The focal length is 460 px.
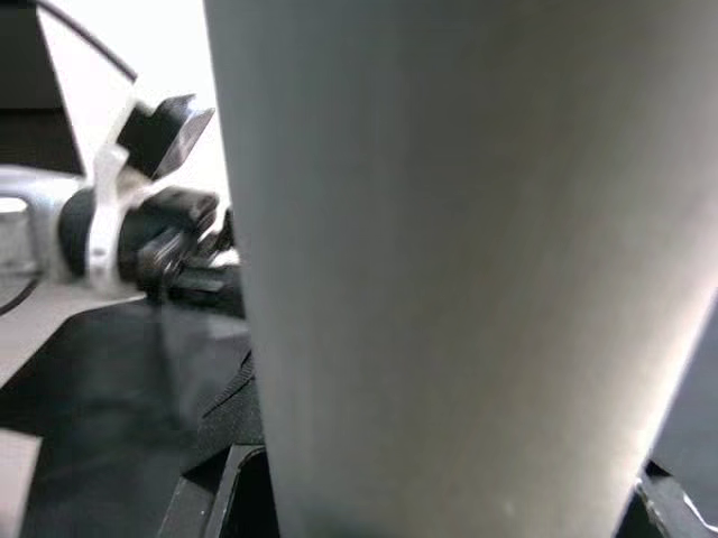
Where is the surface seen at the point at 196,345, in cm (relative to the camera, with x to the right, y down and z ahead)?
(-11.5, 5.7, 31.8)

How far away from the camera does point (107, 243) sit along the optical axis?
22.1cm

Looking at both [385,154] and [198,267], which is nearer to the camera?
[385,154]

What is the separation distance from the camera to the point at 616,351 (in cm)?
4.8

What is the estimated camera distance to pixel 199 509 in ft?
0.200

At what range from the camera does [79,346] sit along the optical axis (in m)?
0.304

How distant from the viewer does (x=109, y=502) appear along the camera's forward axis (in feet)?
0.735

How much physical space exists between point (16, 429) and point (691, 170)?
323 millimetres

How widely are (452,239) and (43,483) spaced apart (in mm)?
276

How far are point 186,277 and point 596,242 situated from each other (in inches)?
8.94

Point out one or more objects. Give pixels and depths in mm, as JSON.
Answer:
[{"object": "leg", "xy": [448, 269], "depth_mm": 45}]

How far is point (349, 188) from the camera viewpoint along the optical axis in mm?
44

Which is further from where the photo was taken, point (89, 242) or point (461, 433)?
point (89, 242)

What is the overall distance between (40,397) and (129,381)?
0.048 m

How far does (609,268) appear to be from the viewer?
43 millimetres

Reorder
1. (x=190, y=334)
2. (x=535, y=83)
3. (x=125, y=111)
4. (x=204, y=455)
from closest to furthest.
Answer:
(x=535, y=83), (x=204, y=455), (x=125, y=111), (x=190, y=334)

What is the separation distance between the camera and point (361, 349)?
0.166 feet

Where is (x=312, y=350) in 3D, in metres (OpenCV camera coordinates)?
(-0.006, 0.010, 0.054)
